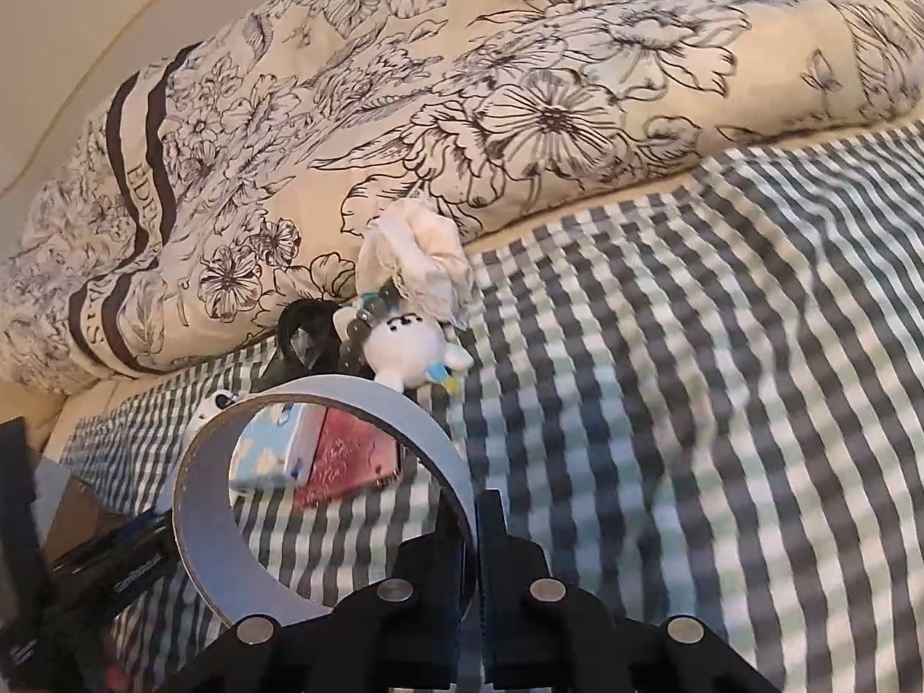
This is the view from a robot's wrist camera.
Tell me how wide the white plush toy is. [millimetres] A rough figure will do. About 40mm, judging by the image.
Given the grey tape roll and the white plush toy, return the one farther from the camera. Farther: the white plush toy
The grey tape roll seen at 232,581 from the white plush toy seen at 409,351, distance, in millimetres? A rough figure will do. Straight line: 135mm.
